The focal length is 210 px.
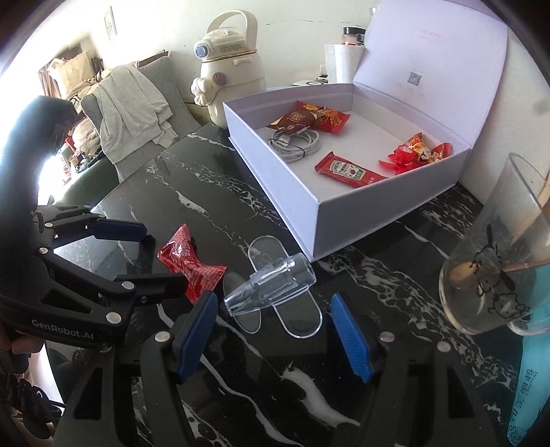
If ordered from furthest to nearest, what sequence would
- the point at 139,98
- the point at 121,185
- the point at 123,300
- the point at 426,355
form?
the point at 139,98 > the point at 121,185 > the point at 123,300 > the point at 426,355

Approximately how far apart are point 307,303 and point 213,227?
102 mm

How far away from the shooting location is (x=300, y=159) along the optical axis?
0.720ft

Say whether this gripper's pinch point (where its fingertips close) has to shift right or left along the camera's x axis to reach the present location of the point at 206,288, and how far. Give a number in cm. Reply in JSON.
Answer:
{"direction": "left", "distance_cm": 4.7}

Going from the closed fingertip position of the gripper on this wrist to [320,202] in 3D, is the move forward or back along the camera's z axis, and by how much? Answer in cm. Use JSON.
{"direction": "back", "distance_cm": 2.4}

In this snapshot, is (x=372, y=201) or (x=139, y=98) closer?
(x=372, y=201)

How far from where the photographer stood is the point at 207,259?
161mm

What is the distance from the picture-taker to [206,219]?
0.186 metres

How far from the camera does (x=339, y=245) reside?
151mm

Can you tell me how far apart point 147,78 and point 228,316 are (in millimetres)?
994

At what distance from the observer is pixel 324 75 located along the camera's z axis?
0.386 meters

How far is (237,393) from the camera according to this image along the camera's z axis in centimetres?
10.2

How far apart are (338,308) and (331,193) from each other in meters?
0.115

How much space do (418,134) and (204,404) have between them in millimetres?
337

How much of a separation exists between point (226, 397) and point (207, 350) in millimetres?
34

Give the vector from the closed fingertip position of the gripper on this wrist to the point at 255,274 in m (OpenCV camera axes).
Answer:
(-0.012, -0.014, 0.000)

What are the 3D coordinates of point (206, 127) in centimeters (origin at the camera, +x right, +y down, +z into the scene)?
(-11.4, -18.9, 31.3)

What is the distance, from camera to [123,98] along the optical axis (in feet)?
1.759

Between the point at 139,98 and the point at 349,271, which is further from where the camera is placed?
the point at 139,98

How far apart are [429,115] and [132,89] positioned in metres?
0.956

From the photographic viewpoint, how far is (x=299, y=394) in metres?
0.099

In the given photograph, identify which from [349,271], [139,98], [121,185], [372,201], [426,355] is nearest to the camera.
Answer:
[426,355]

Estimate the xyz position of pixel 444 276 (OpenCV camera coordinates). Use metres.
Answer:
(0.126, 0.028, 0.116)

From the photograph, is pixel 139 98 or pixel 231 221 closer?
pixel 231 221

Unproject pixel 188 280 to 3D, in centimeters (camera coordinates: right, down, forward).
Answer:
(-5.9, 2.9, 13.5)

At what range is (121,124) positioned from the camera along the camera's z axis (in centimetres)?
57.1

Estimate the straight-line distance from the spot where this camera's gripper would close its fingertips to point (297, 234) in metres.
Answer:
0.053
